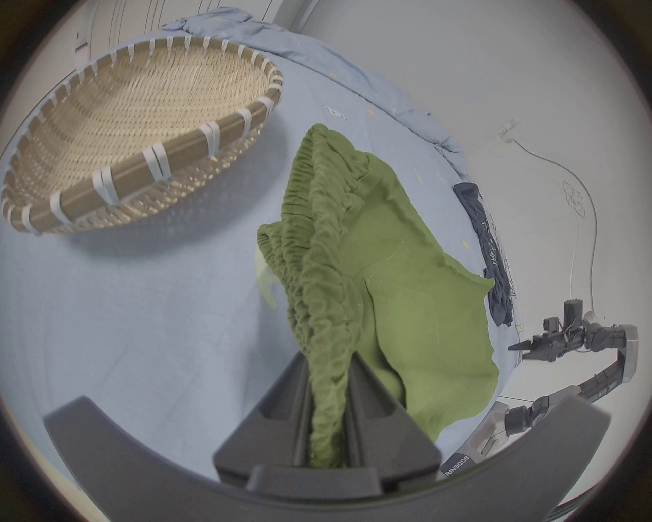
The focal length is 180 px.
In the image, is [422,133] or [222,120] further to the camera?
[422,133]

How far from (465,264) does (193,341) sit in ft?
1.660

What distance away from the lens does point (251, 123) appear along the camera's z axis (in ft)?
0.274

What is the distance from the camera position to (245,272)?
12.8 cm

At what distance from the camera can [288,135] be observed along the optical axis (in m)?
0.199

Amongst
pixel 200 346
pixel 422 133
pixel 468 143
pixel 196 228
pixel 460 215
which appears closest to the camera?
pixel 200 346

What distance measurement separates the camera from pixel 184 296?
10.1 centimetres

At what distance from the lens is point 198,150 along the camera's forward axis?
6.3 cm

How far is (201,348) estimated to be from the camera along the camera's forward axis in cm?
9.6

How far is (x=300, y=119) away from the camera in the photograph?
22.5 cm

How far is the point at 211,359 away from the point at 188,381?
2.3cm

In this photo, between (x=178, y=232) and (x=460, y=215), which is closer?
(x=178, y=232)

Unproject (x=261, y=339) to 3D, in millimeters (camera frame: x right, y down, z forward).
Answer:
(-47, 58, 118)

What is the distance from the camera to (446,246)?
320mm

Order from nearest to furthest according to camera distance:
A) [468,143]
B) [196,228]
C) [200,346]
[200,346]
[196,228]
[468,143]

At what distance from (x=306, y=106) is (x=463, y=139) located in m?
1.616

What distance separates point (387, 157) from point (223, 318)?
38.9 cm

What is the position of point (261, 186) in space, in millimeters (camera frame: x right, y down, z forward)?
(-62, -73, 157)

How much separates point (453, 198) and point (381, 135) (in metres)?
0.333

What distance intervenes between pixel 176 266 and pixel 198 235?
0.029 m

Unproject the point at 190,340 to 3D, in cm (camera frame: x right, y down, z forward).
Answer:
(-9.1, 5.3, 9.4)

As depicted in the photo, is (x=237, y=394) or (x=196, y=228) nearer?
(x=237, y=394)

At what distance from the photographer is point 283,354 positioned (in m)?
0.121
